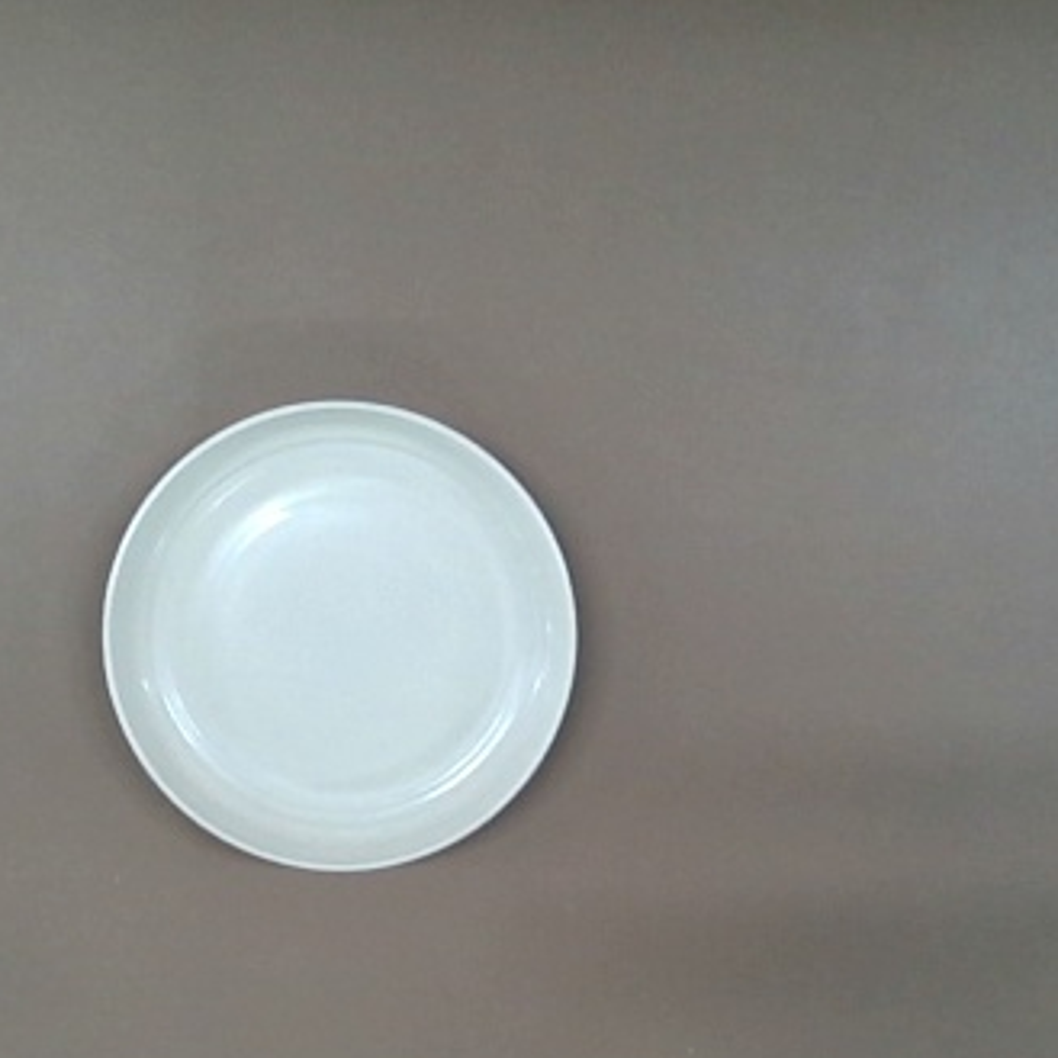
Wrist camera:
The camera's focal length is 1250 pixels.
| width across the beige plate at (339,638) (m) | 0.20 |
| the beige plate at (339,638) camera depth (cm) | 54 |
